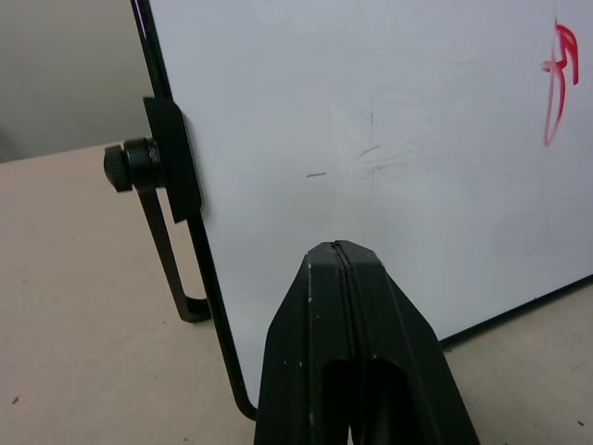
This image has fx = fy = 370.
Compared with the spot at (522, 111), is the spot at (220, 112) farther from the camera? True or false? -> False.
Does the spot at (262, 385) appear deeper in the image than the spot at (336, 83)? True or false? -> False.
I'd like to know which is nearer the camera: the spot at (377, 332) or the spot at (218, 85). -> The spot at (377, 332).
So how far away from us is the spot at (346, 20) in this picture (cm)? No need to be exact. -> 11 centimetres.
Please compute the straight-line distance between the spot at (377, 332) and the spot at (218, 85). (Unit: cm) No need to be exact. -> 8 centimetres.
